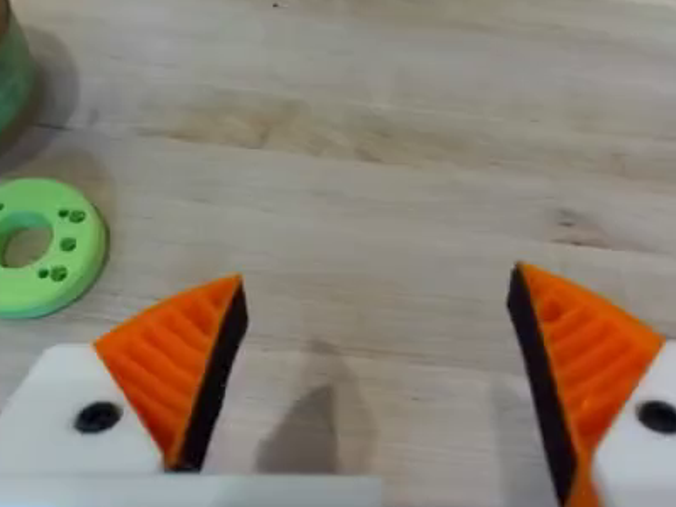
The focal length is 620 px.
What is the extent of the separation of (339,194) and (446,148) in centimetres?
8.5

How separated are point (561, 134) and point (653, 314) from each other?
142 millimetres

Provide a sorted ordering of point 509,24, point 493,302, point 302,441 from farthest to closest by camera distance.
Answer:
point 509,24, point 493,302, point 302,441

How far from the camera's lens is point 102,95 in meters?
0.445

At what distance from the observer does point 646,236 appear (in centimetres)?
41.2

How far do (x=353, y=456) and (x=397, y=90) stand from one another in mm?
259

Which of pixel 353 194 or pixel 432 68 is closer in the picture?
pixel 353 194

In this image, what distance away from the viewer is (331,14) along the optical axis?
1.583ft

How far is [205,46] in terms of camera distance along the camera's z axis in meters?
0.467

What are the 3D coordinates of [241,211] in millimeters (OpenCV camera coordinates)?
(-63, -28, 412)

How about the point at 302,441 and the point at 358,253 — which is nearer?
the point at 302,441

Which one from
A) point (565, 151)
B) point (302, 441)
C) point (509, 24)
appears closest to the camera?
point (302, 441)

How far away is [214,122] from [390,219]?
143 mm

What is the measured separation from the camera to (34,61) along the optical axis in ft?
1.497

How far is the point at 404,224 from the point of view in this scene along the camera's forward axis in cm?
41.1

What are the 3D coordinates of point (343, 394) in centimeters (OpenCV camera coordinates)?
(0.3, 8.3, 36.5)

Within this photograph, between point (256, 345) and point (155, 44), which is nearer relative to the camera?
point (256, 345)

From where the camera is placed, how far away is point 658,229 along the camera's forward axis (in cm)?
41.4

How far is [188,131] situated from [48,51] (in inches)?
5.02

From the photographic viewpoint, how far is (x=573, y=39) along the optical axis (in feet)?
1.572

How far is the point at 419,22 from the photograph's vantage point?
482 mm

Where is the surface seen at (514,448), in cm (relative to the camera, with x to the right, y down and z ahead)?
(10.2, 11.3, 35.5)

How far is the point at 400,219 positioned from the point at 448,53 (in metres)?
0.149
